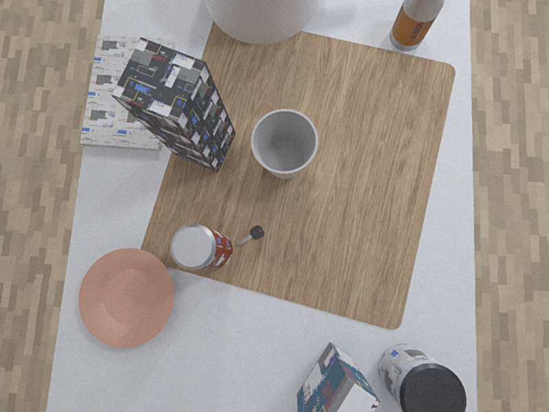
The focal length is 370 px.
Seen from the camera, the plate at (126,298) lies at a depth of 54 centimetres.
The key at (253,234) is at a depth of 55 centimetres.
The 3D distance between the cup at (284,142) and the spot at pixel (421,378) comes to 36 centimetres.
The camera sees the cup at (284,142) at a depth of 57 centimetres.
